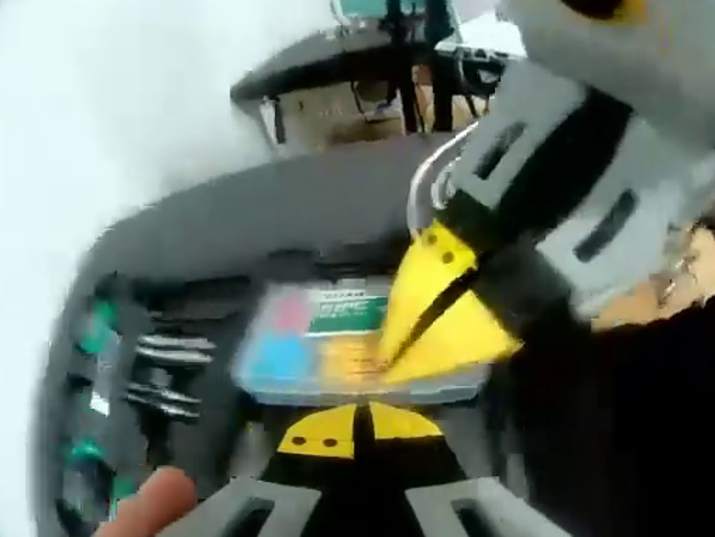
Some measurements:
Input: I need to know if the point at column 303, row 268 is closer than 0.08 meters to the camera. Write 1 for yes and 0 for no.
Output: 0
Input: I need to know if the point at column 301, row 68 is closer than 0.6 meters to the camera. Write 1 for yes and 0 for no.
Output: 0
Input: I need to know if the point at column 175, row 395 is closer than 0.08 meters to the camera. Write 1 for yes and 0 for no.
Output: 0
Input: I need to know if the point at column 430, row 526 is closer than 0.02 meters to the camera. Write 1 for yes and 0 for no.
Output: 0
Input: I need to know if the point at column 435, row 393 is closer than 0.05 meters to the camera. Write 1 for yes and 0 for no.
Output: 0
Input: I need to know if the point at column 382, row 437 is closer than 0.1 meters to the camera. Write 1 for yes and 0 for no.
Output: 1
